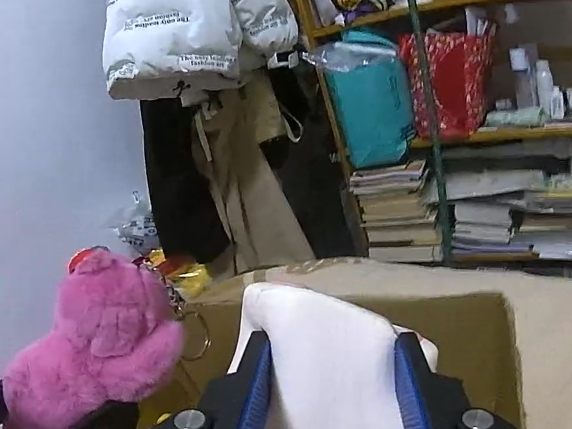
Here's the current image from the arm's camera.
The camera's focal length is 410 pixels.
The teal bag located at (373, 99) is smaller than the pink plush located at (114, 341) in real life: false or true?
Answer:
False.
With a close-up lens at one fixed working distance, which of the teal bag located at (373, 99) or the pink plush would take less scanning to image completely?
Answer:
The pink plush.
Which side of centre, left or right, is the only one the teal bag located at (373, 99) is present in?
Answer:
Right.
